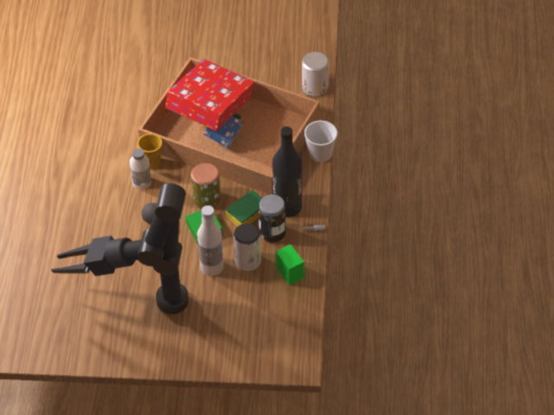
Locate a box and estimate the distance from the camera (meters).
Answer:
(289,264), 4.031 meters

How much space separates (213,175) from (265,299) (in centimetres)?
36.5

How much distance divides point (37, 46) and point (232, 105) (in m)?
0.69

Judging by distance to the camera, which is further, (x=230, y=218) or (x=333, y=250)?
(x=333, y=250)

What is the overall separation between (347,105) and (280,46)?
38.25 inches

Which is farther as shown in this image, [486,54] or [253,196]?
[486,54]

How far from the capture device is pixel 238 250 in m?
4.05

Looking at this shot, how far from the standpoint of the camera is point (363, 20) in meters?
5.81

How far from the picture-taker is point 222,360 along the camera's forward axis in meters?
3.94

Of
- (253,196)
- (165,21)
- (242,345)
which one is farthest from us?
(165,21)

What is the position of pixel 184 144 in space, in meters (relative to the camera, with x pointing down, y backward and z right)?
(-0.168, -4.282, -0.247)

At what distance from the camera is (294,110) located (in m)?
4.44

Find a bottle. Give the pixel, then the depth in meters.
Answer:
(287, 174), 4.079 meters

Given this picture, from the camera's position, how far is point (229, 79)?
4.38 meters

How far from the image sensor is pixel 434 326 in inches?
195.33

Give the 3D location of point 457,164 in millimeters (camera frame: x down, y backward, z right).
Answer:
(-144, -5374, 606)

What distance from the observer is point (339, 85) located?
5.61 meters

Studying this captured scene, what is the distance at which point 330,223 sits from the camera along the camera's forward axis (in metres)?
5.22

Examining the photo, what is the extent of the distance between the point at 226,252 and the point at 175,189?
465 mm
